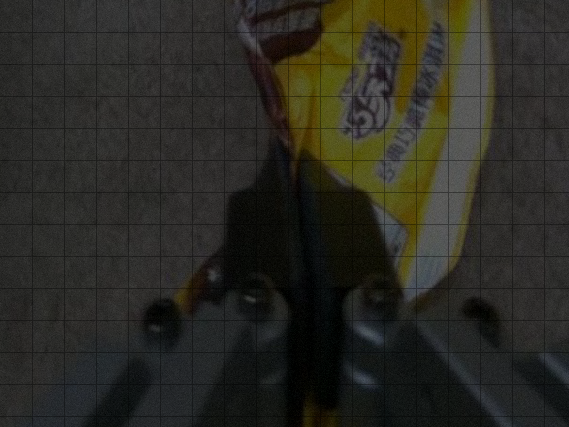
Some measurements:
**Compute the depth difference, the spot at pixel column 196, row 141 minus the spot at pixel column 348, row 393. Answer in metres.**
Approximately 0.047 m.

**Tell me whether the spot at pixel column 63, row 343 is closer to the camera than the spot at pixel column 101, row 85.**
Yes.

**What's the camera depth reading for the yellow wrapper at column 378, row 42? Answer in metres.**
Approximately 0.133 m.

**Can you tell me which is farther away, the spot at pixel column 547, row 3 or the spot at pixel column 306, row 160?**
The spot at pixel column 547, row 3.

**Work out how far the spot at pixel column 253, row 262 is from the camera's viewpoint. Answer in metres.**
Approximately 0.103 m.

